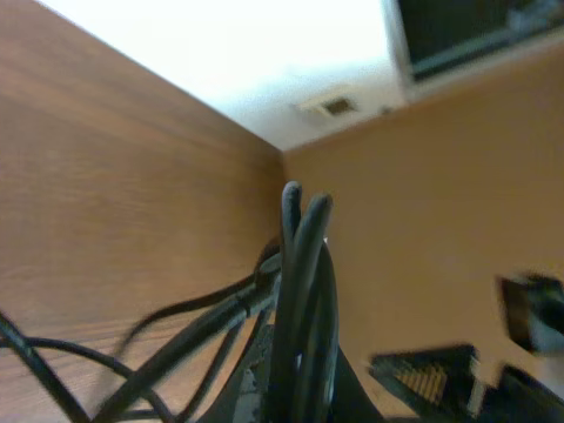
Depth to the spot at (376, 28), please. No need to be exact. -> Approximately 65 cm.
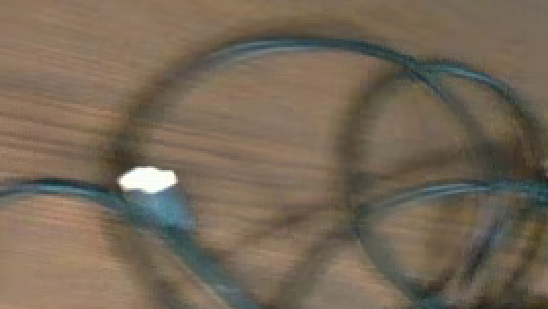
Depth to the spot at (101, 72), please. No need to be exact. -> Approximately 28 cm.
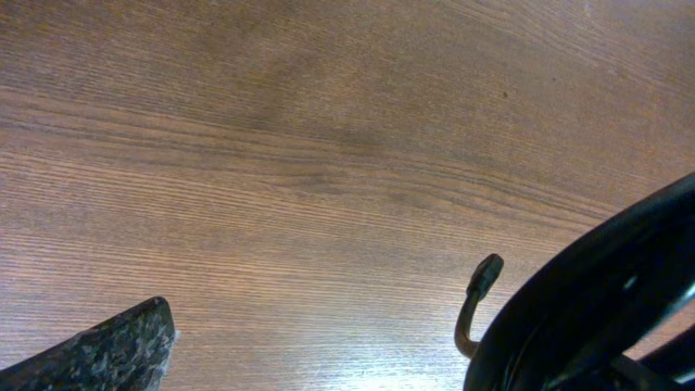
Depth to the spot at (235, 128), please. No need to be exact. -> Approximately 23 cm.
